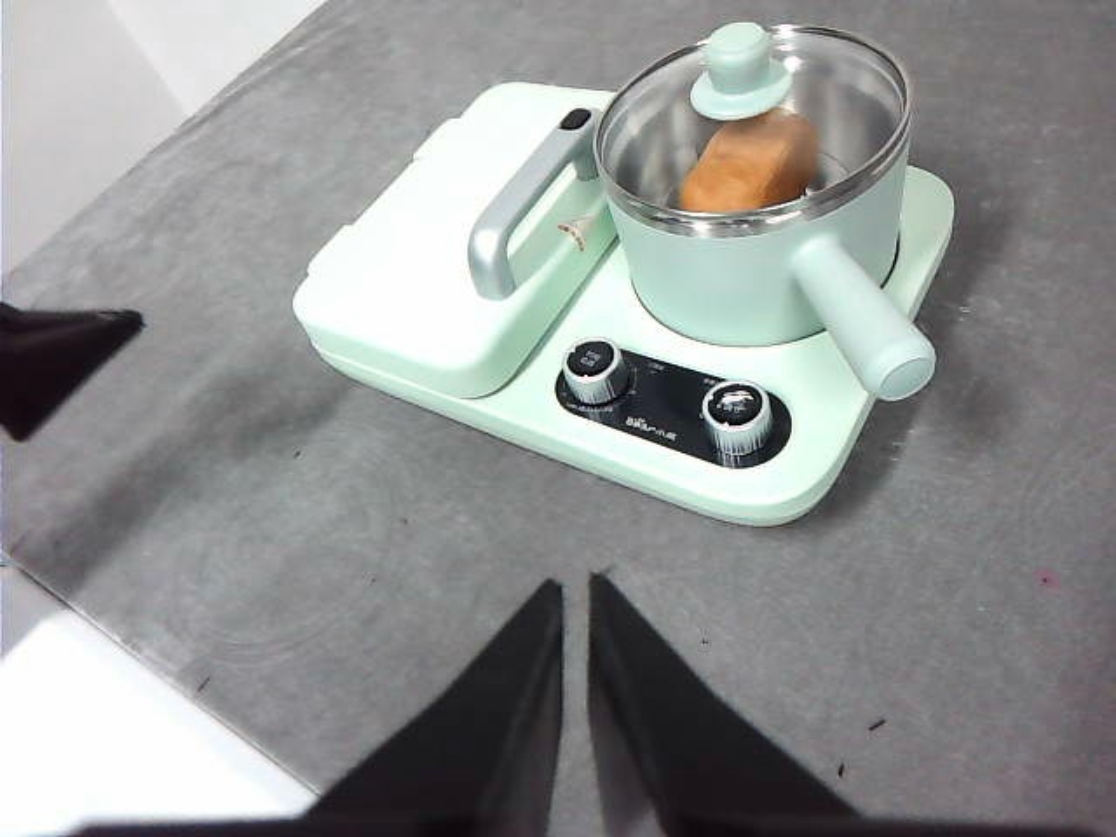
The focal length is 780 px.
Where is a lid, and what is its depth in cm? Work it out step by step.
Position in the image: (823, 74)
Edge pixels: (598, 129), (907, 129)
Apparent span = 907 - 598 = 309 px
True span ~ 15.4 cm
Distance = focal length * true span / apparent span = 780 * 15.4 / 309 = 38.9 cm
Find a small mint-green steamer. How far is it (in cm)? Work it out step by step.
Position in the image: (776, 274)
Edge pixels: (617, 230), (900, 204)
Apparent span = sqrt((900 - 617)**2 + (230 - 204)**2) = 284 px
True span ~ 14.0 cm
Distance = focal length * true span / apparent span = 780 * 14.0 / 284 = 38.5 cm
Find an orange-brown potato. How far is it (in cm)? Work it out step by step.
Position in the image: (757, 164)
Edge pixels: (686, 178), (816, 146)
Apparent span = sqrt((816 - 686)**2 + (178 - 146)**2) = 134 px
True span ~ 7.0 cm
Distance = focal length * true span / apparent span = 780 * 7.0 / 134 = 40.7 cm
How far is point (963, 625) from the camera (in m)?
0.368
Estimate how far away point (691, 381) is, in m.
0.423
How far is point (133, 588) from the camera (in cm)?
50.5
